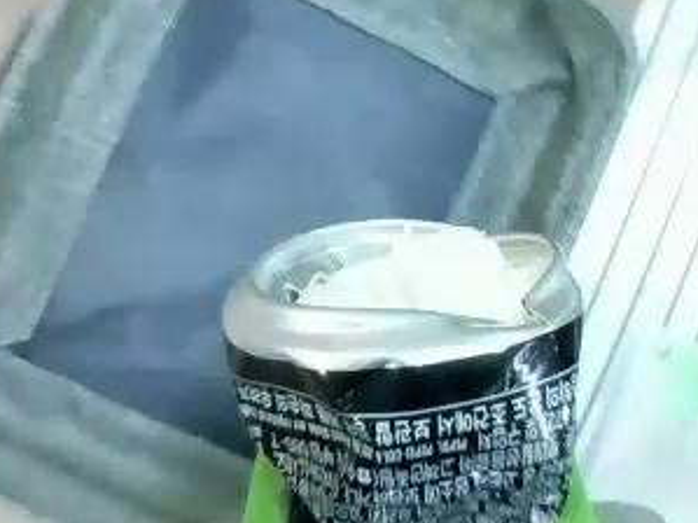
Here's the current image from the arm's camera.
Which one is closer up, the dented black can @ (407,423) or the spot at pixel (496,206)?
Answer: dented black can @ (407,423)
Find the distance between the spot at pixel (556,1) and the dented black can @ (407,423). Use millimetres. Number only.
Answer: 276
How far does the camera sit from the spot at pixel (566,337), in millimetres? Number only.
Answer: 113
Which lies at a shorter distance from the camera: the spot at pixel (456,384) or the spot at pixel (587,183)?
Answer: spot at pixel (456,384)
